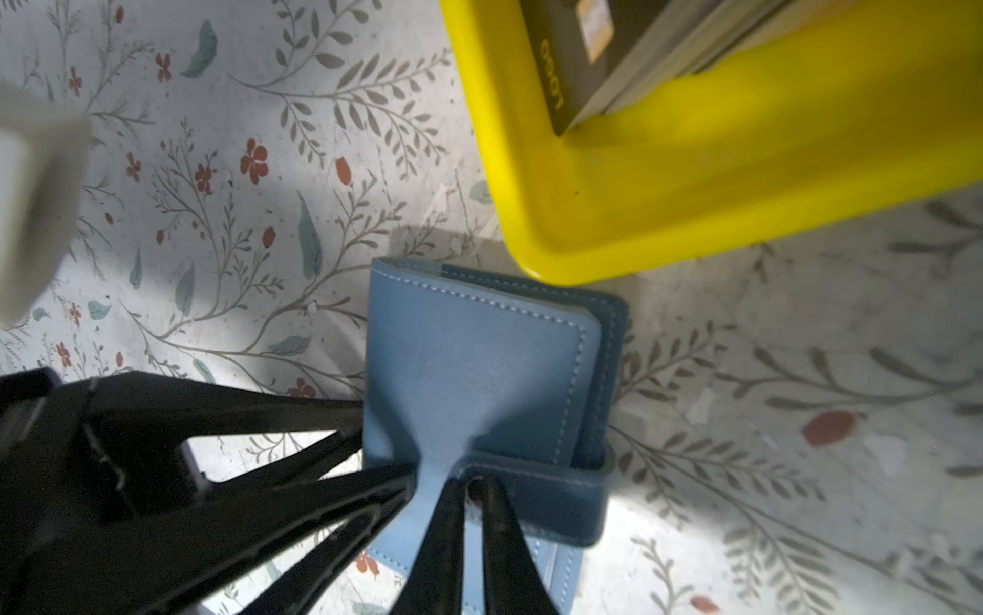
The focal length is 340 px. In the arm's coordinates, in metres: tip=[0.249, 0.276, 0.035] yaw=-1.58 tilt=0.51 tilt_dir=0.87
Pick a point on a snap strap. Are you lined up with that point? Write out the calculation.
Snap strap: at (557, 489)
Spot straight below the gripper: (479, 498)
Offset right in the picture: about 0.021 m
Offset up in the picture: about 0.005 m
Picture right, in the arm's axes = (cos(yaw), sin(yaw)) = (cos(-1.58), sin(-1.58)) = (-0.009, -1.000)
Picture up, in the arm's axes = (-sin(yaw), cos(yaw)) = (1.000, -0.009)
Move = offset right * picture right + offset up * picture up = 0.021 * (-0.009, -1.000) + 0.005 * (1.000, -0.009) = (0.005, -0.021) m
New position = tip + move = (0.249, 0.276) + (0.005, -0.021) = (0.254, 0.255) m
Distance to move = sqrt(0.005^2 + (-0.021)^2) = 0.022 m
Lined up (within 0.02 m)? 0.022 >= 0.02, so no
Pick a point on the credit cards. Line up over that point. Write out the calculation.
Credit cards: at (571, 58)
Spot straight below the gripper: (479, 498)
Offset right in the picture: about 0.020 m
Offset up in the picture: about 0.101 m
Picture right, in the arm's axes = (cos(yaw), sin(yaw)) = (cos(-1.58), sin(-1.58)) = (-0.009, -1.000)
Picture up, in the arm's axes = (-sin(yaw), cos(yaw)) = (1.000, -0.009)
Move = offset right * picture right + offset up * picture up = 0.020 * (-0.009, -1.000) + 0.101 * (1.000, -0.009) = (0.101, -0.021) m
New position = tip + move = (0.249, 0.276) + (0.101, -0.021) = (0.350, 0.255) m
Distance to move = sqrt(0.101^2 + (-0.021)^2) = 0.103 m
Lined up before moving (within 0.02 m)? 0.103 >= 0.02, so no
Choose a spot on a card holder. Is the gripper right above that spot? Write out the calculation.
Card holder: at (479, 372)
Spot straight below the gripper: (479, 498)
Offset right in the picture: about -0.002 m
Offset up in the picture: about 0.031 m
Picture right, in the arm's axes = (cos(yaw), sin(yaw)) = (cos(-1.58), sin(-1.58)) = (-0.009, -1.000)
Picture up, in the arm's axes = (-sin(yaw), cos(yaw)) = (1.000, -0.009)
Move = offset right * picture right + offset up * picture up = -0.002 * (-0.009, -1.000) + 0.031 * (1.000, -0.009) = (0.031, 0.002) m
New position = tip + move = (0.249, 0.276) + (0.031, 0.002) = (0.280, 0.278) m
Distance to move = sqrt(0.031^2 + 0.002^2) = 0.031 m
Lined up (within 0.02 m)? 0.031 >= 0.02, so no
